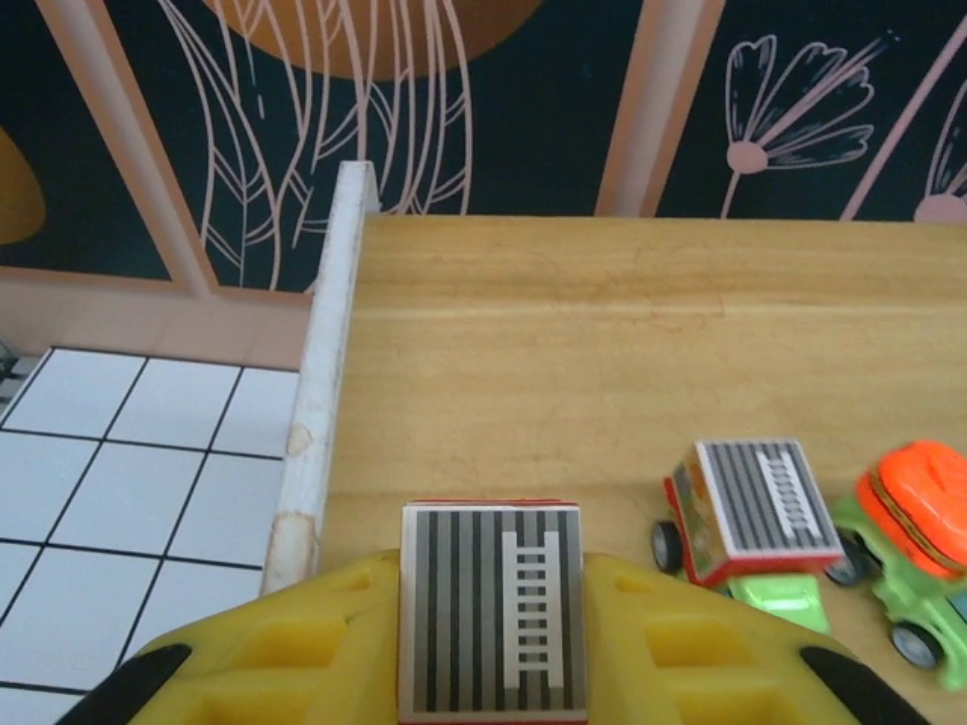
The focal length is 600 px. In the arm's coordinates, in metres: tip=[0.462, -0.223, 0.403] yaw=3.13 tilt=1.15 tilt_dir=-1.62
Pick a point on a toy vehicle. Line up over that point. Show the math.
Toy vehicle: at (493, 618)
Spot straight below the gripper: (489, 583)
Gap right in the picture ≈ -0.001 m
Gap up in the picture ≈ -0.009 m
Picture right, in the arm's axes = (cos(yaw), sin(yaw)) = (cos(3.13), sin(3.13)) = (-1.000, 0.012)
Picture up, in the arm's axes = (-sin(yaw), cos(yaw)) = (-0.012, -1.000)
Move = gap right × picture right + gap up × picture up = -0.001 × (-1.000, 0.012) + (-0.009) × (-0.012, -1.000) = (0.001, 0.009) m
New position = tip + move = (0.462, -0.223) + (0.001, 0.009) = (0.463, -0.214) m
Distance to move = √(0.001² + 0.009²) = 0.009 m
Lined up to begin with (within 0.02 m)? 0.009 < 0.02, so yes
